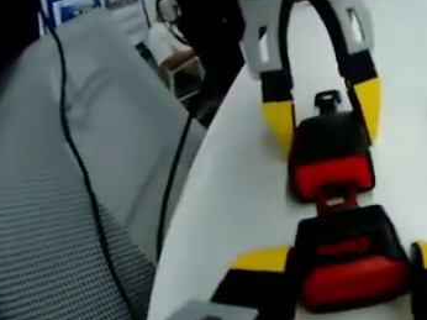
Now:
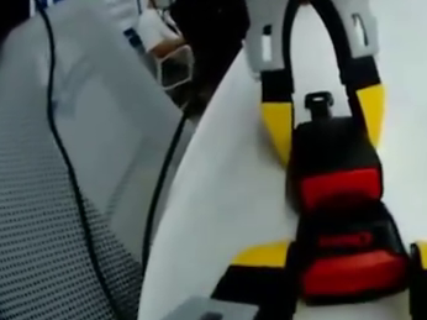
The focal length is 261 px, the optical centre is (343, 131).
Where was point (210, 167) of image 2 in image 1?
[219, 166]
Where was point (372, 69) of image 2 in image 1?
[368, 63]
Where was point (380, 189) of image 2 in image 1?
[372, 177]
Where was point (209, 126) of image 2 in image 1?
[218, 132]
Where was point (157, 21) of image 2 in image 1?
[166, 34]
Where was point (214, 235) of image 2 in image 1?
[221, 227]
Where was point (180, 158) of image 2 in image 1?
[192, 161]
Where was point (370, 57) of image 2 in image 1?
[367, 51]
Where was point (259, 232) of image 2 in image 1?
[263, 222]
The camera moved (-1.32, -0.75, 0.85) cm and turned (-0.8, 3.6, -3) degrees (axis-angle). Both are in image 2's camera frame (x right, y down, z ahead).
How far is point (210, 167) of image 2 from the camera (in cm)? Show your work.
Match in image 1: (219, 166)
Lens distortion: too large to triangulate
Depth ≈ 18.7 cm
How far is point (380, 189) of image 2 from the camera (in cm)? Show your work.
Match in image 1: (372, 177)
Lens distortion: small
With the camera's turn undone = (372, 177) rotated by (0.8, -3.6, 3) degrees = (353, 174)
Shift in x = 353 - 380 = -27 px
Pixels from centre = 353 - 343 = 10 px
Depth = (focal length · move right - pixels from centre · move ahead) / shift = (261 · (-1.32) - 10 · 0.85) / (-27) = (-344.52 - 8.5) / (-27) = -353.02 / (-27) = 13.1 cm
